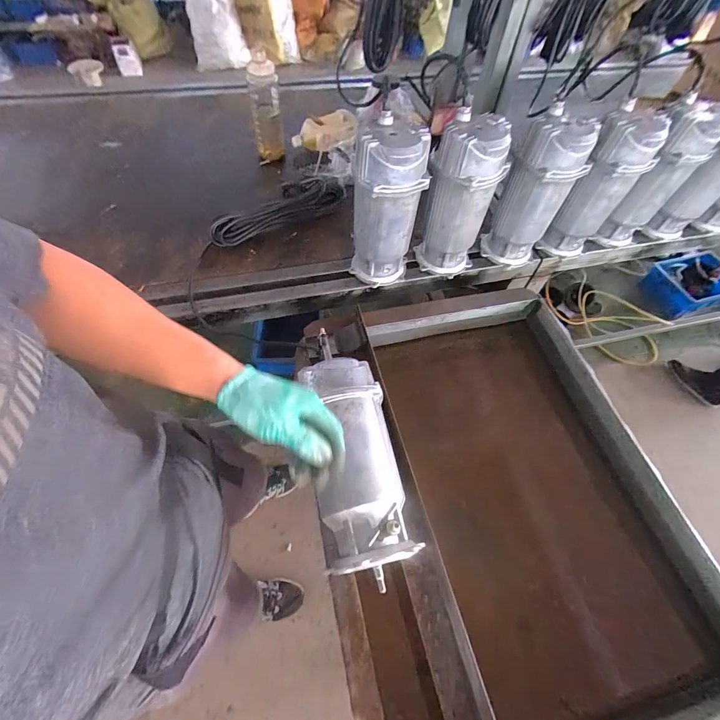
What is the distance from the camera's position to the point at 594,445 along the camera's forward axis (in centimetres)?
70.6

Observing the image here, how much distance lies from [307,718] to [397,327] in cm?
118.2

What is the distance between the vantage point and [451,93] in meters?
1.054

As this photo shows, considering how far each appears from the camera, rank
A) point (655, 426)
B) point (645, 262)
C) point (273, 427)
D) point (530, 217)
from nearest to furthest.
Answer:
point (273, 427) < point (530, 217) < point (655, 426) < point (645, 262)

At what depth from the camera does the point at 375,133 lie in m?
0.613

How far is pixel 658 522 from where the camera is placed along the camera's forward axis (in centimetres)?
62.3

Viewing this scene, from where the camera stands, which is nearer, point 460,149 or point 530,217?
point 460,149

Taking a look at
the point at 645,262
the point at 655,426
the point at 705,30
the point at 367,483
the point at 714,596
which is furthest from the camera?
the point at 645,262

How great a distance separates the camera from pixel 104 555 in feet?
0.788

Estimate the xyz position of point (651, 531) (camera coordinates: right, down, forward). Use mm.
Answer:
(525, 309, 630)

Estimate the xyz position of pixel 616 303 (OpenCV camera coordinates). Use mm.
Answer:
(1283, -283, 1755)

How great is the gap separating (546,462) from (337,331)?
0.523m

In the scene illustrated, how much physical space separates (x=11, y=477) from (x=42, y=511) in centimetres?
3.0

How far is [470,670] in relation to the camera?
1.512 feet

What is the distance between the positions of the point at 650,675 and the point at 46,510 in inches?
33.47

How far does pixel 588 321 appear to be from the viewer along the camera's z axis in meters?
1.839

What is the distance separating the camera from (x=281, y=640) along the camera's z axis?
1182mm

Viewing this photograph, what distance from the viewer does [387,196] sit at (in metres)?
0.628

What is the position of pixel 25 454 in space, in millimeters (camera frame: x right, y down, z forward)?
(-197, 56, 206)

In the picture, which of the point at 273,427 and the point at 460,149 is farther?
the point at 460,149

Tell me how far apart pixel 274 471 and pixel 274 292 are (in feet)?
2.594

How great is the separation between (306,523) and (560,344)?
100.9cm
